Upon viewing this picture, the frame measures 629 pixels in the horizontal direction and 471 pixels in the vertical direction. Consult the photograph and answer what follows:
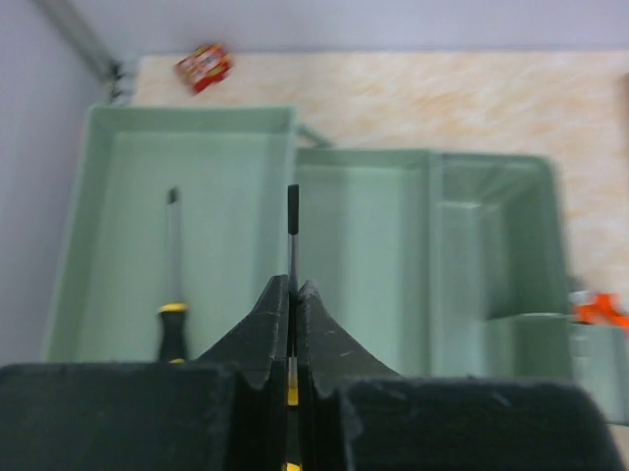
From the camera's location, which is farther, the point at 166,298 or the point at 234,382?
the point at 166,298

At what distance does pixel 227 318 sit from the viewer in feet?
1.049

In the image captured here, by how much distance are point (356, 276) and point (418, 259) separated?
5.8 centimetres

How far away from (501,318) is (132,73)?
60.5 centimetres

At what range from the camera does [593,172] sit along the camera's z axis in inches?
21.79

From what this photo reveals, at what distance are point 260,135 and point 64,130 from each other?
0.357 metres

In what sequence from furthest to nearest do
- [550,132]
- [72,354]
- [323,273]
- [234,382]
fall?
1. [550,132]
2. [323,273]
3. [72,354]
4. [234,382]

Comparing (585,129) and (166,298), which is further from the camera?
(585,129)

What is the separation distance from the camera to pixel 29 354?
1.624 feet

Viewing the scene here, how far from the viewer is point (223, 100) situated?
590 mm

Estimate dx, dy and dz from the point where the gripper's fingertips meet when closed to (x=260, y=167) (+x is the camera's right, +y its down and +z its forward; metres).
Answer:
(-0.037, -0.076, 0.205)

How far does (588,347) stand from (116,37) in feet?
2.243

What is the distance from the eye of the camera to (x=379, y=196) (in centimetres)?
41.3

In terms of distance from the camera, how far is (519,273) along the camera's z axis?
48.9 centimetres

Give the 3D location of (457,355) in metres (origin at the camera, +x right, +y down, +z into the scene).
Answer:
(0.164, 0.139, 0.497)

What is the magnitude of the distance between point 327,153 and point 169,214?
0.502ft

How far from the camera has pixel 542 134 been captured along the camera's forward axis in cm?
56.8

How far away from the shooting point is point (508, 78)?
0.591 m

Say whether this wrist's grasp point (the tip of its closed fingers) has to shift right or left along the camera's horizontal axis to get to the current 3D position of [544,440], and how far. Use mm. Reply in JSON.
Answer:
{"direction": "right", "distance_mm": 25}

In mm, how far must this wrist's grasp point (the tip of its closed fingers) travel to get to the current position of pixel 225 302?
188

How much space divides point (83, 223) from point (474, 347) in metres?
0.430

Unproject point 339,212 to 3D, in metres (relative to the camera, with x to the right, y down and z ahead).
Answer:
(0.023, -0.022, 0.410)

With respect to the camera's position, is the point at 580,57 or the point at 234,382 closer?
the point at 234,382

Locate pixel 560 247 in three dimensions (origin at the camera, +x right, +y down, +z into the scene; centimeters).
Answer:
(23.7, 1.2, 42.0)

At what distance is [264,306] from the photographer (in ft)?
0.373

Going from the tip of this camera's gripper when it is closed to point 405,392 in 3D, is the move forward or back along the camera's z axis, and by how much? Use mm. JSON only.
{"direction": "back", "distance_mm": 116}

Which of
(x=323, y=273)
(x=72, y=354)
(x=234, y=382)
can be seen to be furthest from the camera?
(x=323, y=273)
